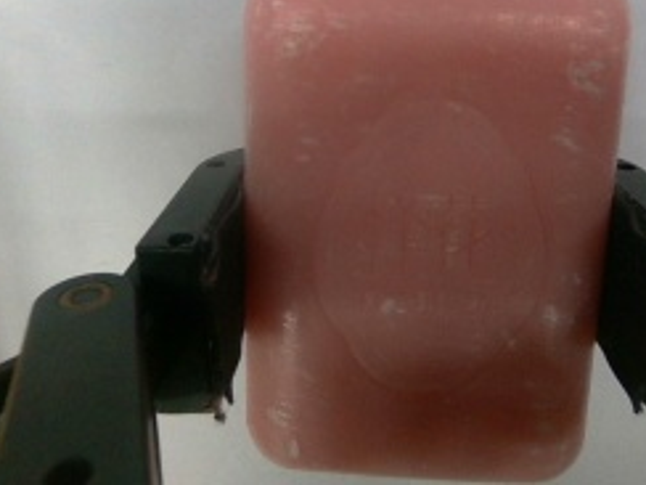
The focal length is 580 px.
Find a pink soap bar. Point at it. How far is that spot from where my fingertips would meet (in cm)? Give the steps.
Where the fingertips would meet: at (399, 200), depth ≈ 11.2 cm
Pink soap bar: at (435, 70), depth ≈ 6.5 cm
Ahead = object depth − fingertip depth = 6.5 − 11.2 = -4.7 cm
Right of the fingertips ≈ 0.0 cm
Down from the fingertips ≈ -1.7 cm
Straight-line distance = √(ahead² + right² + down²) = √((-4.7)² + 0.0² + (-1.7)²) = 5.0 cm
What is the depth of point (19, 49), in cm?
11.1
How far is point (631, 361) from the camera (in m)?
0.073
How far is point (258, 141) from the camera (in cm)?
6.9
